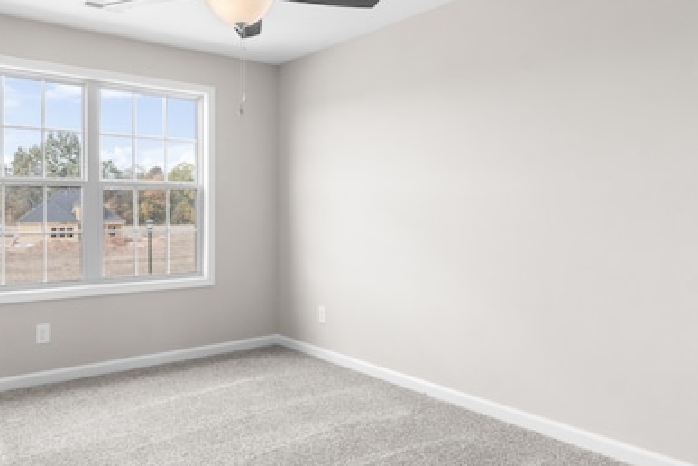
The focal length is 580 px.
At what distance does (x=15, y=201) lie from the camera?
146 inches

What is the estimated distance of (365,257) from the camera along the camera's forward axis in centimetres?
438

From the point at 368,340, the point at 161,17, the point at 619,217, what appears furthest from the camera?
the point at 368,340

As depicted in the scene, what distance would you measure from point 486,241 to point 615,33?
1270 mm

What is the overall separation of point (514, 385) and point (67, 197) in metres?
3.17

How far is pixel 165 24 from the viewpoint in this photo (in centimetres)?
381

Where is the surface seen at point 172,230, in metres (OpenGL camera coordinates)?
(-1.44, 0.02, -4.54)

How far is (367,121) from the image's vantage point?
4321 mm

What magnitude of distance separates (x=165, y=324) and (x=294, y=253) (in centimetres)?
124

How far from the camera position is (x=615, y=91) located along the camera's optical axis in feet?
9.96

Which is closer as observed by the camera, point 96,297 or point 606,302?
point 606,302

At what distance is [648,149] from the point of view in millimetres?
2937

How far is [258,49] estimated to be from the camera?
4530 mm

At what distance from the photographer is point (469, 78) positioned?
367cm

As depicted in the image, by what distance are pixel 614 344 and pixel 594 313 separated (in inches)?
6.6

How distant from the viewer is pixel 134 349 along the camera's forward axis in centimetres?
421

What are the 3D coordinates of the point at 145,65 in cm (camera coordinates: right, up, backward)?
(-155, 127, -421)

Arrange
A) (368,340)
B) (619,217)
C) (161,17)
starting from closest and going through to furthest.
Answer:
(619,217) → (161,17) → (368,340)

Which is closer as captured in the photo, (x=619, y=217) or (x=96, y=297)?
(x=619, y=217)

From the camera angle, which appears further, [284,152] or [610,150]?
[284,152]

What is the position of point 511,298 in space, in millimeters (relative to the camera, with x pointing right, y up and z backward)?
(897, -370, -3498)

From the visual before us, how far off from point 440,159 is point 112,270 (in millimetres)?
2496

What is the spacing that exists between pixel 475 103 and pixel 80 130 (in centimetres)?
272
